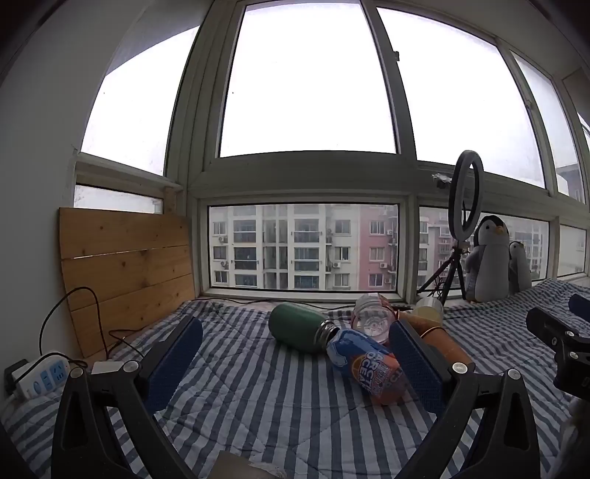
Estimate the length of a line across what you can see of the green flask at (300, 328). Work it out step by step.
Physical span: about 7.6 cm
Opposite edges: (292, 346), (310, 308)
Span in pixels = sqrt((310 - 292)^2 + (346 - 308)^2) = 42 px
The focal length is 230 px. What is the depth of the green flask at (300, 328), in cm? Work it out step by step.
Depth = focal length * physical span / span in pixels = 230 * 7.6 / 42 = 41.6 cm
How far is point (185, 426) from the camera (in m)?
0.17
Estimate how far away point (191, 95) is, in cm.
63.2
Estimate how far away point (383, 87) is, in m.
0.62
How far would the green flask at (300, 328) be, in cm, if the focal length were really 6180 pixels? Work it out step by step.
Depth = focal length * physical span / span in pixels = 6180 * 7.6 / 42 = 1118.3 cm
